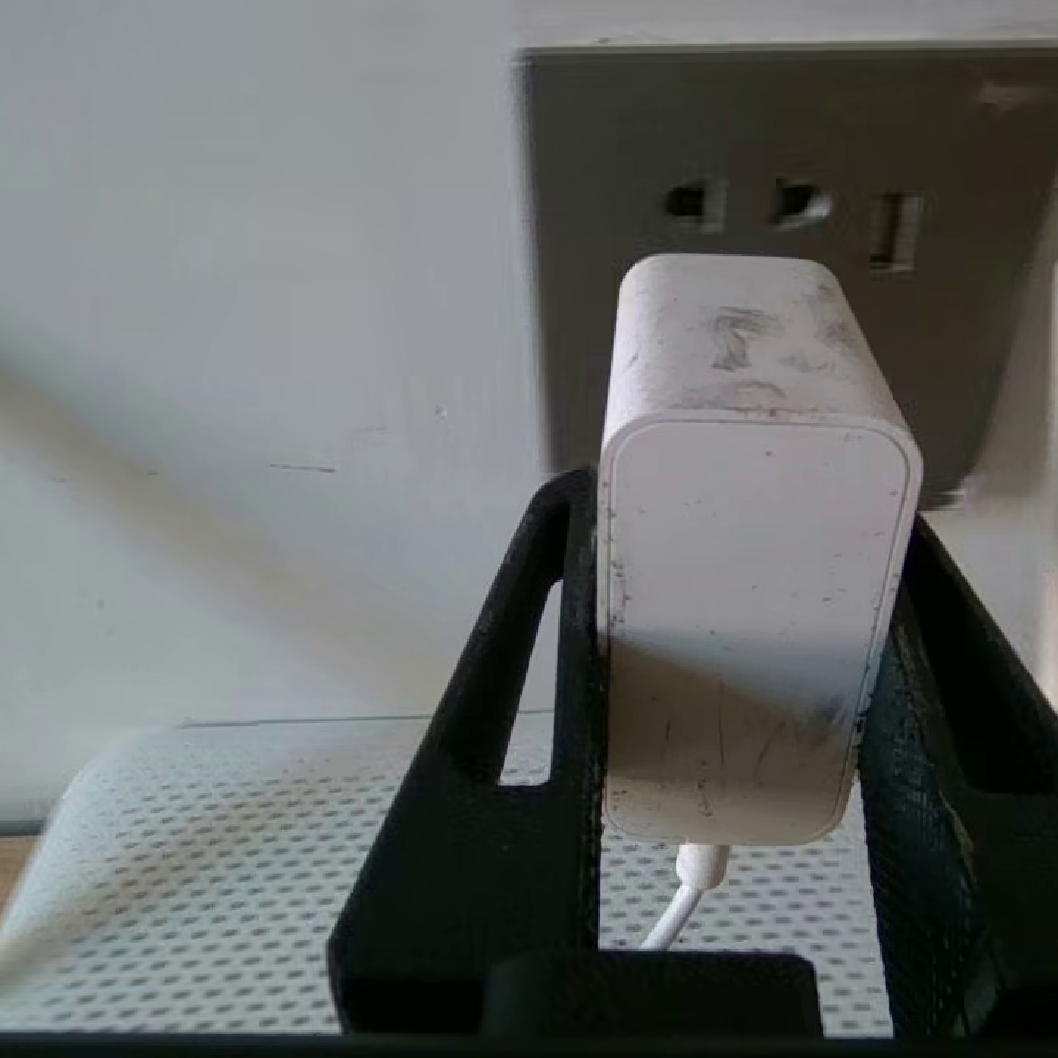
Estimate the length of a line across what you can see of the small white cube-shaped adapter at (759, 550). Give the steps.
Real size ~ 3.0 cm
Endpoints: (599, 543), (901, 558)
Size in pixels = sqrt((901 - 599)**2 + (558 - 543)**2) = 302 px
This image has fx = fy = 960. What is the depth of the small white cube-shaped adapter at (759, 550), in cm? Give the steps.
Distance = focal length * real size / size in pixels = 960 * 3.0 / 302 = 9.5 cm
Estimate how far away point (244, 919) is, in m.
0.218
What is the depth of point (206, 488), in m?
0.205
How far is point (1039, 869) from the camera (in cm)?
7.2
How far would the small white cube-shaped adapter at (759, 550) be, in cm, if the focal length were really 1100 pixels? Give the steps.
Distance = focal length * real size / size in pixels = 1100 * 3.0 / 302 = 10.9 cm
